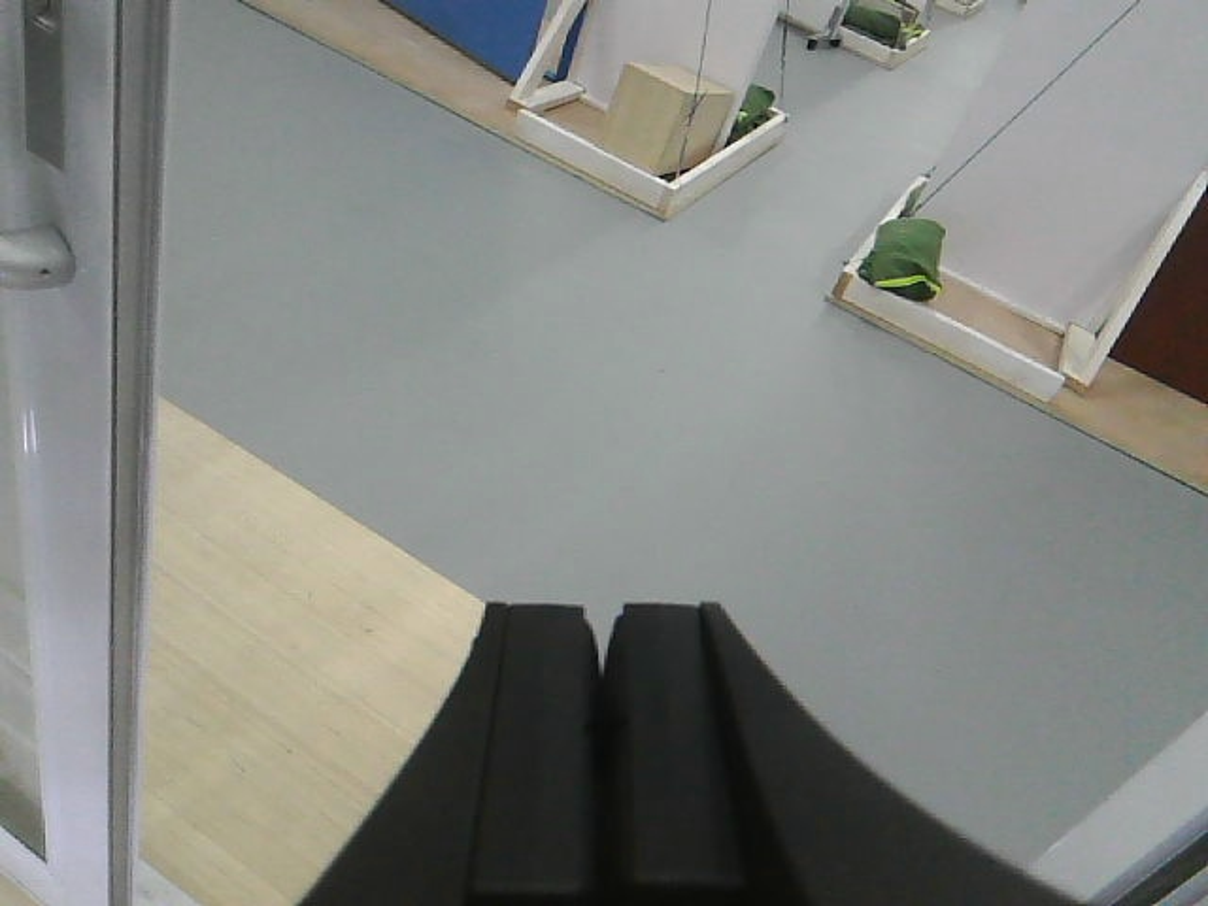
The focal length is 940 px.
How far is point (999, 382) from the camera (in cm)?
244.2
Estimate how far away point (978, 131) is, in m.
2.687
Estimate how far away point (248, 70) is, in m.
2.543
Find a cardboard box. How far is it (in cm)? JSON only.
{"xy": [665, 114], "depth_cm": 255.6}
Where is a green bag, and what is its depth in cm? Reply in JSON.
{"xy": [903, 255], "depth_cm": 248.1}
